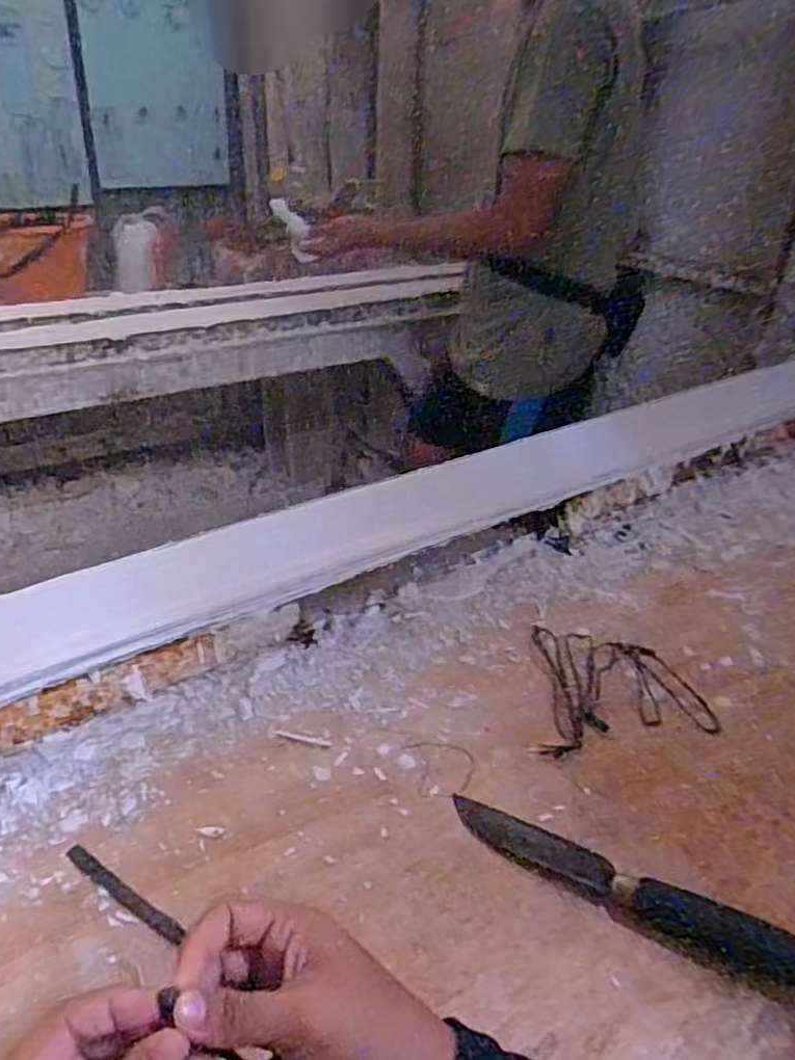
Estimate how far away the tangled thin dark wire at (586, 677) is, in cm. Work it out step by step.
Edge pixels: (553, 722), (721, 722)
Real size ≈ 14.0 cm
Size in the image = 721 - 553 = 168 px
Focal length ≈ 710 px
Distance = focal length * real size / size in the image = 710 * 14.0 / 168 = 59.2 cm
